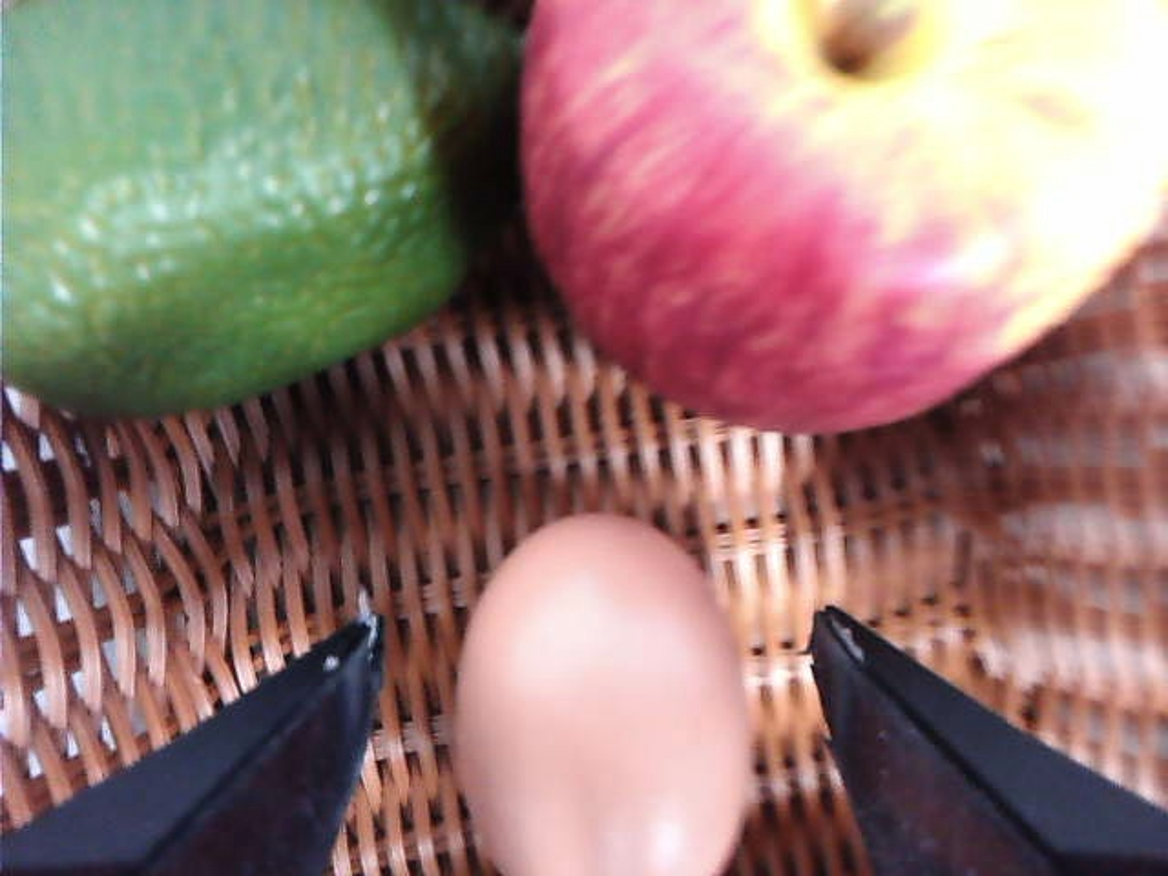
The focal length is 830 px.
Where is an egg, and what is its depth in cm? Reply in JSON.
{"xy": [603, 721], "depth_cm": 10.8}
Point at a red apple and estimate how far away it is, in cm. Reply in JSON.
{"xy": [809, 210], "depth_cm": 7.1}
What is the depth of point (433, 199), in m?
0.104
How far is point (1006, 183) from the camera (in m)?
0.072
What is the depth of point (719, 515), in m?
0.144
